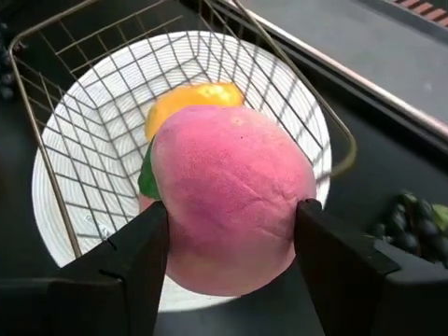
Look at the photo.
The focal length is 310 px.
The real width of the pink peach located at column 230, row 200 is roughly 4.6 cm.
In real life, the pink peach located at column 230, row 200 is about 6.9 cm long.
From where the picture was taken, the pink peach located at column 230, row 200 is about 9.8 cm away.
